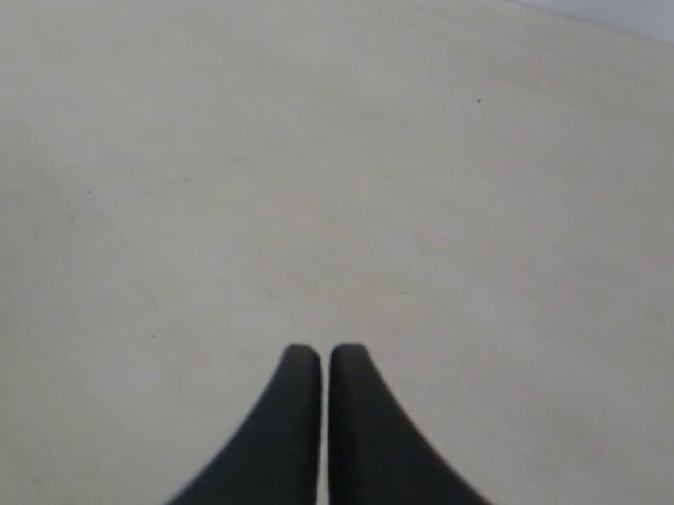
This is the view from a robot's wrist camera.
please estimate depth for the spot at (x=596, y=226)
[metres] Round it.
Its depth is about 0.35 m.

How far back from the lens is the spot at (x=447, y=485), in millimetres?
About 78 mm from the camera.

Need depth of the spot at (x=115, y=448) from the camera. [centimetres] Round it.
Looks like 27 cm.

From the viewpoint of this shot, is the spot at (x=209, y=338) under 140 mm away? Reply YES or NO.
NO

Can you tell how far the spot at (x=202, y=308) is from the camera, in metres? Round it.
0.32 m from the camera.

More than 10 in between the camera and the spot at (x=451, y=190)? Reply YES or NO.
YES

